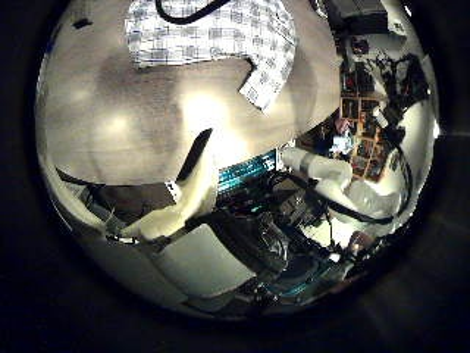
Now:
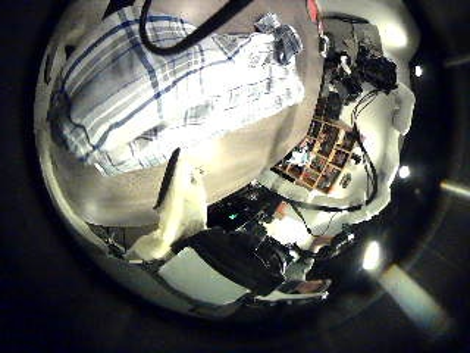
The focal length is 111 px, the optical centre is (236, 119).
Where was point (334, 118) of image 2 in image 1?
[368, 90]
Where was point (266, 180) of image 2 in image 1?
[293, 158]
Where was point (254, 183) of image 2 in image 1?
[282, 167]
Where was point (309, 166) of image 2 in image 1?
[355, 154]
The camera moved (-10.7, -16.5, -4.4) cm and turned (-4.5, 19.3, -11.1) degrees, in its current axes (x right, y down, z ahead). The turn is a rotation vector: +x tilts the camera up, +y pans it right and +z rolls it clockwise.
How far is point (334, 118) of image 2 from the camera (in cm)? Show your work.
In image 1: (368, 90)
Lens distortion: too large to triangulate
Estimated depth ≈ 179.0 cm
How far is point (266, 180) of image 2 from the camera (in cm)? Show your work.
In image 1: (293, 158)
Lens distortion: too large to triangulate
Estimated depth ≈ 54.2 cm
